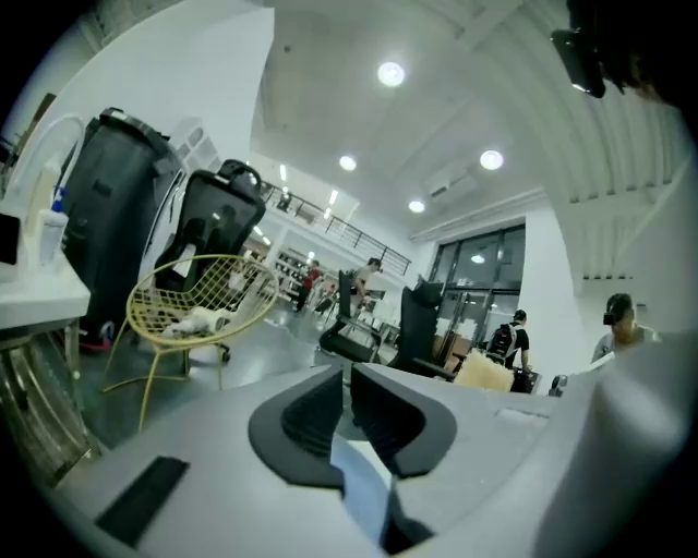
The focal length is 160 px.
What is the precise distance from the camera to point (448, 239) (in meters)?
4.92

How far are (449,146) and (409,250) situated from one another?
386.2 centimetres

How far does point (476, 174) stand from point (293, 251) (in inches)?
230.52

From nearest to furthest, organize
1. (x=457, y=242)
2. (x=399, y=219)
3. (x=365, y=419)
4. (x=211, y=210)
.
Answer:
(x=365, y=419) → (x=211, y=210) → (x=457, y=242) → (x=399, y=219)

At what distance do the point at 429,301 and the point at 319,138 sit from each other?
574.7 centimetres

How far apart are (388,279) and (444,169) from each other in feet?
12.92

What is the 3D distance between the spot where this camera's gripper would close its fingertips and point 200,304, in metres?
0.81

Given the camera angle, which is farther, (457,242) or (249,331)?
(457,242)

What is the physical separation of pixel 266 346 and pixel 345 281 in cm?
106.0

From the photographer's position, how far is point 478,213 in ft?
12.07

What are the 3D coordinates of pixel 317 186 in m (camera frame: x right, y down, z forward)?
(-1.015, -3.380, 5.385)

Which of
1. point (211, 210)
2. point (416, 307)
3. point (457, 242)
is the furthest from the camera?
point (457, 242)

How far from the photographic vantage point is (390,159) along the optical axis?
418.6 centimetres

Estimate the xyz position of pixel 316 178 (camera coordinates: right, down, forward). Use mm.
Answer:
(-1059, -3713, 5321)

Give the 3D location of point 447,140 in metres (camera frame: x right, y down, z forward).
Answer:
(2.499, -3.497, 2.943)

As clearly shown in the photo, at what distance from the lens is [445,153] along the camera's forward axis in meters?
3.27

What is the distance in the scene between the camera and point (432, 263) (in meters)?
5.38

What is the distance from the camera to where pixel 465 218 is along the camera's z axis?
409.9 centimetres

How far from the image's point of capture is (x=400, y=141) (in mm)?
3547

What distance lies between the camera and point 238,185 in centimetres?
66.2

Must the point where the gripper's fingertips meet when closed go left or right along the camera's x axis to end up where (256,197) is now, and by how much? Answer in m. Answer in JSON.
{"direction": "left", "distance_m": 0.454}

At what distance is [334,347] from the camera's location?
1.10 metres

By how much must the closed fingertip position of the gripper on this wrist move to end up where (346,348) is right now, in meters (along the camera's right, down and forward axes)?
(-0.009, 0.432, 1.036)

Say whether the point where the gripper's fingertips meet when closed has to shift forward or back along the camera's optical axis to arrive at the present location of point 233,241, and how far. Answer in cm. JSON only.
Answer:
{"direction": "forward", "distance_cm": 60.6}

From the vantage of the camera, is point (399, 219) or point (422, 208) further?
point (399, 219)

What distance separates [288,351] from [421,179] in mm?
5593
